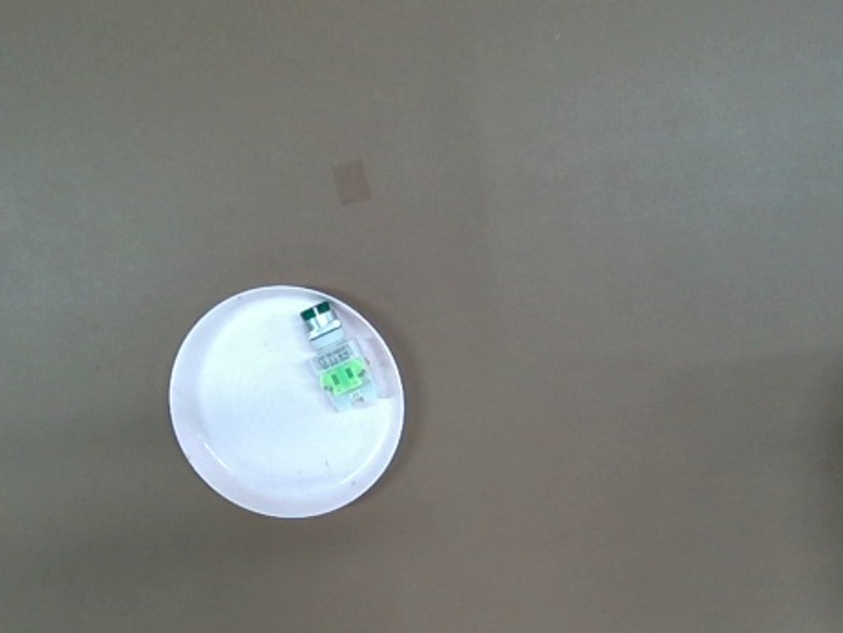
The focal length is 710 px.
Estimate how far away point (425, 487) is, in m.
0.581
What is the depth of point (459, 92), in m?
0.522
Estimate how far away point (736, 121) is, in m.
0.518
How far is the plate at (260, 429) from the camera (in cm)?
56.4
